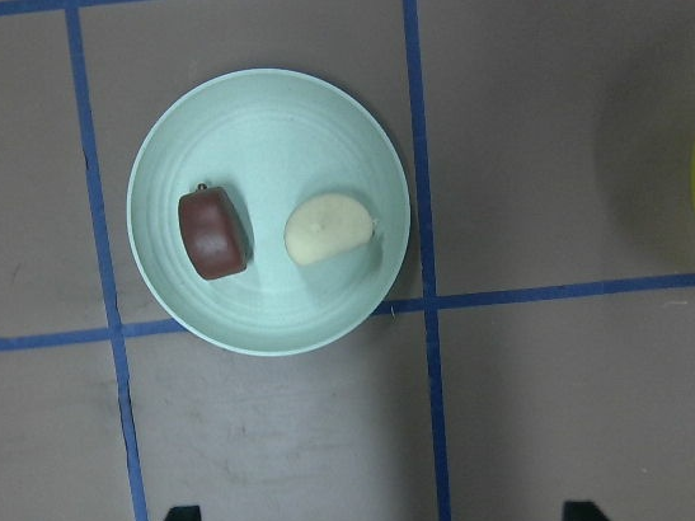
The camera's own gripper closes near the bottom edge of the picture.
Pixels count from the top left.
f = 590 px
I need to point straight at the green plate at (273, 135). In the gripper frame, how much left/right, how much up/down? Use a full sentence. Aligning the claw with the green plate at (273, 135) in the end effector's frame takes 5.6 cm to the left and 15.3 cm up.
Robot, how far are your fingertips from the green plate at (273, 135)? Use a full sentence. Measured at the fingertips, my distance to the green plate at (273, 135) is 32.9 cm.
